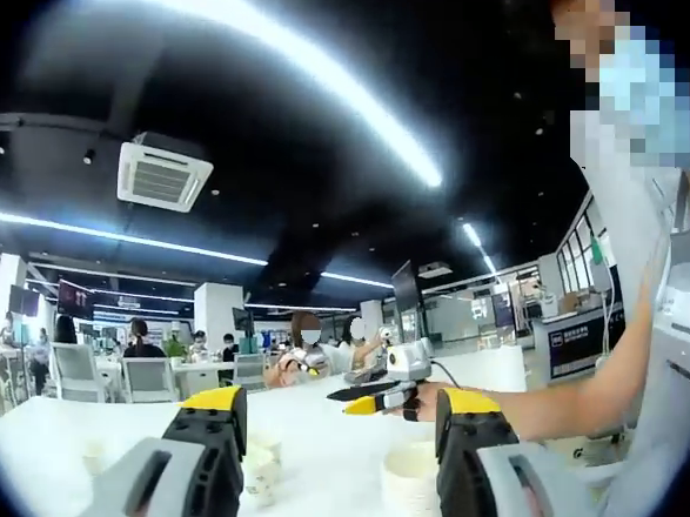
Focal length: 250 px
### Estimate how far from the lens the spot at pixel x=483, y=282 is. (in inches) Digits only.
231.8

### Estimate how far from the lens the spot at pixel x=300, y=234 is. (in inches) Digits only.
147.5

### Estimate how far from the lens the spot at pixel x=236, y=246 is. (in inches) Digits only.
147.3

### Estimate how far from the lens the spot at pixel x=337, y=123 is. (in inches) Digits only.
76.7

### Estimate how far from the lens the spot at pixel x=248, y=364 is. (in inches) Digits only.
103.9

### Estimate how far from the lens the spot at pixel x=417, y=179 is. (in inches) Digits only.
110.6

